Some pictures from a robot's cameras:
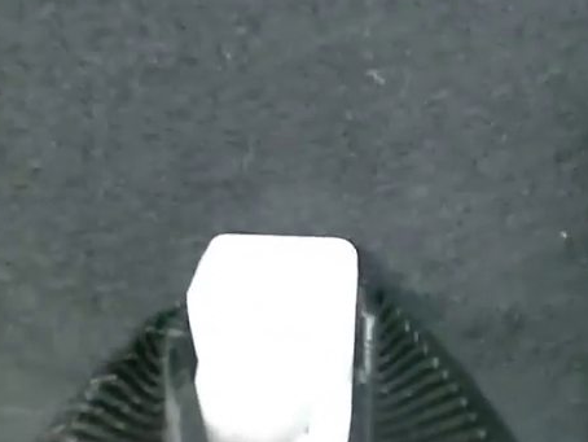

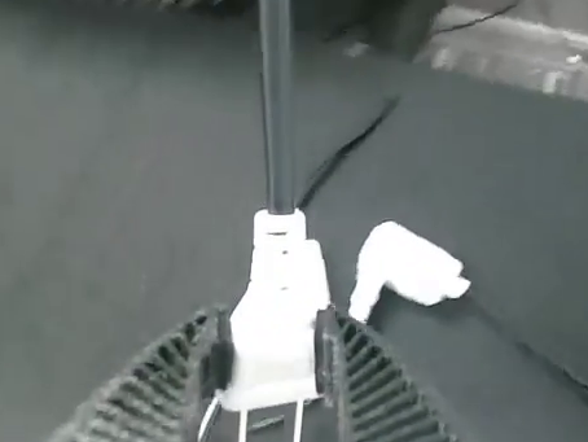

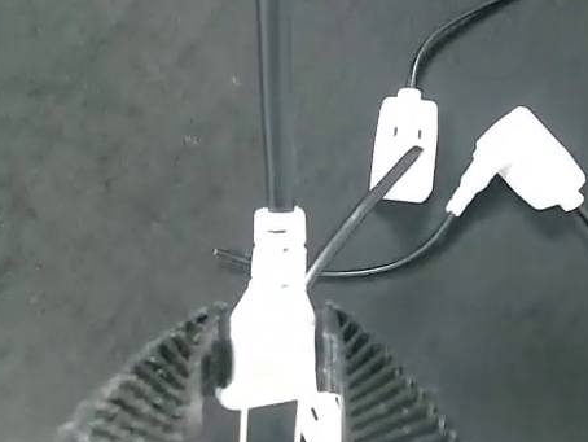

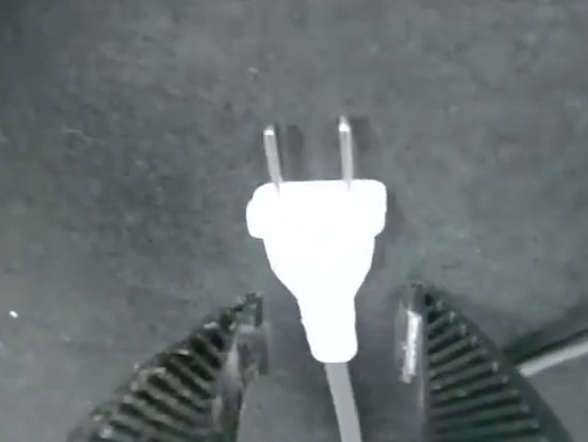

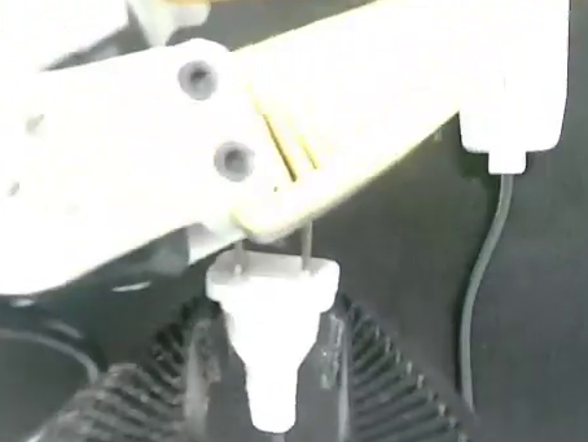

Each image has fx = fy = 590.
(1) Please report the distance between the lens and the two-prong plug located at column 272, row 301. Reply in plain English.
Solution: 118 millimeters.
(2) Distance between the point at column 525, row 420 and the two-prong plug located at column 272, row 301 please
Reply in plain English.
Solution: ~151 millimeters
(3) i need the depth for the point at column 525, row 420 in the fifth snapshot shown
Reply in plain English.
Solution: It's roughly 222 millimeters from the lens.
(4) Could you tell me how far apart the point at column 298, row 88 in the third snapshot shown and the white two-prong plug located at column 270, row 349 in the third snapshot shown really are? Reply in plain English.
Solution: roughly 202 millimeters
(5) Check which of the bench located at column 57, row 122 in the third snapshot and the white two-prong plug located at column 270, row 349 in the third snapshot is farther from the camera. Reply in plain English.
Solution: The bench lies farther out.
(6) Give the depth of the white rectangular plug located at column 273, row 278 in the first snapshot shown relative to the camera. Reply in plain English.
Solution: I'd estimate 113 millimeters.
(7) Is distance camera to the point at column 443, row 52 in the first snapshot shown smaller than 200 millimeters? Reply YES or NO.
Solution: YES
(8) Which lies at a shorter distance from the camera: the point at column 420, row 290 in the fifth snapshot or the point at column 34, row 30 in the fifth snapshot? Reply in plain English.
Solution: That would be the point at column 34, row 30 in the fifth snapshot.
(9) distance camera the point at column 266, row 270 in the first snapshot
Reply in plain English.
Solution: Roughly 113 millimeters from the viewpoint.
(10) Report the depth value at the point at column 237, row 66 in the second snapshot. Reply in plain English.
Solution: 396 millimeters, roughly.
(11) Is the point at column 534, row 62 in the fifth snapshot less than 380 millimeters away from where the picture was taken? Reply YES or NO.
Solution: YES
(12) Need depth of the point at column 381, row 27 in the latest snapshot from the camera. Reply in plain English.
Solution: It's roughly 93 millimeters from the lens.
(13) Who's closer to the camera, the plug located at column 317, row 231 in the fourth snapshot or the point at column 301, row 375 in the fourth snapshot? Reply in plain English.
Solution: The plug located at column 317, row 231 in the fourth snapshot, I think.
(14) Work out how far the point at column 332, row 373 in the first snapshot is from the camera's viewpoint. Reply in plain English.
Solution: It's about 116 millimeters away.
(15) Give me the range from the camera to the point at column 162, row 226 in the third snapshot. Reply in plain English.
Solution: That's 297 millimeters.
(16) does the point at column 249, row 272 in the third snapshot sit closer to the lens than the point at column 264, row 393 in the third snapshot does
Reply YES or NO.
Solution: NO
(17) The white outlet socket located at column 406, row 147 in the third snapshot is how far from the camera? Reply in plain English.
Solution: Depth: 277 millimeters.
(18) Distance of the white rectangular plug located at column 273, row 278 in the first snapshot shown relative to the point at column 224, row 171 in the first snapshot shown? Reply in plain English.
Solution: It's about 22 millimeters.
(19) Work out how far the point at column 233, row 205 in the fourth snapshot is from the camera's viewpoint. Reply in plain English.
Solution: The depth is 119 millimeters.
